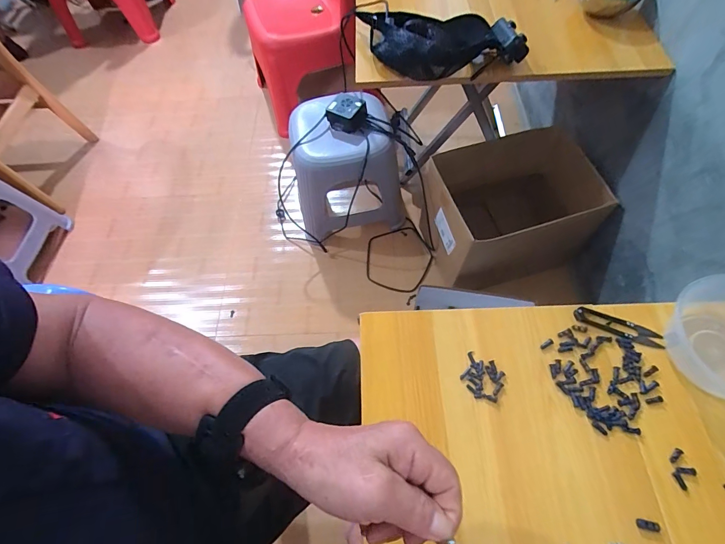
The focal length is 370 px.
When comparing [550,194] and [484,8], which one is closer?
[550,194]

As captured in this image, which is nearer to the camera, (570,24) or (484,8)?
(570,24)

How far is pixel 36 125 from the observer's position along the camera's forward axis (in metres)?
1.484

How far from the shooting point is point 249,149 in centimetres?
146.6

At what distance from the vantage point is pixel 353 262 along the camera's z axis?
1120mm

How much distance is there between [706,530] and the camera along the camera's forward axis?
0.354 metres

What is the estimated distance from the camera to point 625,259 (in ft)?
2.784

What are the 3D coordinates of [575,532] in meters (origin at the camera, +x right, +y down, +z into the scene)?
(0.208, 0.254, 0.360)

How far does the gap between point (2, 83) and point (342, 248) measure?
1.336 meters

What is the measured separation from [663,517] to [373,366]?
32.0 cm

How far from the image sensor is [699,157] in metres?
0.646

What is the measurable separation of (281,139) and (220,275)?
624 mm

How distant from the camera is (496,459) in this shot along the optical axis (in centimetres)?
39.5

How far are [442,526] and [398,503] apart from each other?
37 mm

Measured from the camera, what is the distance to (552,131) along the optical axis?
36.35 inches

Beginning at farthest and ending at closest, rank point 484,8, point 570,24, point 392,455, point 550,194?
point 484,8 → point 550,194 → point 570,24 → point 392,455

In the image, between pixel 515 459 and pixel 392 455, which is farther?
pixel 515 459

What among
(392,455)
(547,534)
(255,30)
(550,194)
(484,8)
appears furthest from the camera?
(255,30)

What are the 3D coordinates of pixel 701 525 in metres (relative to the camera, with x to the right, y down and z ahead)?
(0.327, 0.244, 0.355)

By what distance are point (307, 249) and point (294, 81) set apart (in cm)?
73.6

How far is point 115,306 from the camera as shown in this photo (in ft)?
1.006

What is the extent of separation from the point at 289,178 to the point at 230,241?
312 millimetres

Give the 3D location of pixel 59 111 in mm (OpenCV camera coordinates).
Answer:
(-1167, -617, 1419)
